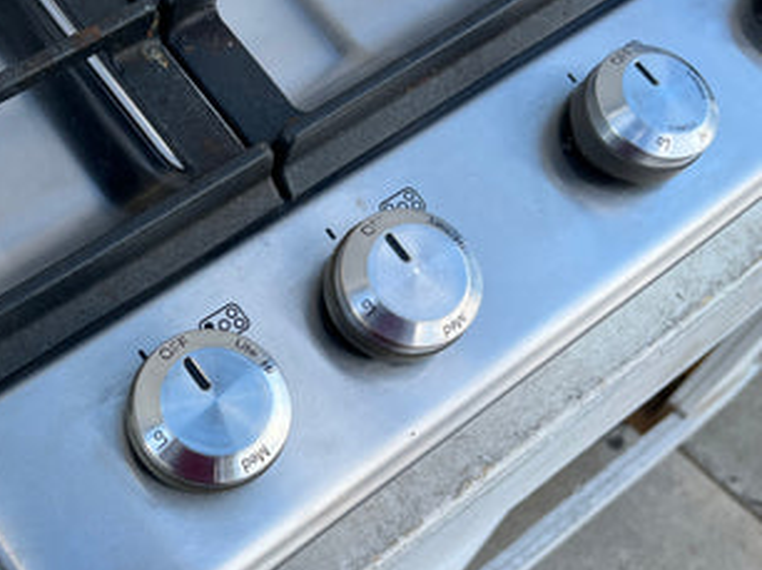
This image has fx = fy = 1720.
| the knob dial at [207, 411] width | 46 mm |
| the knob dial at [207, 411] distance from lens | 491 mm |
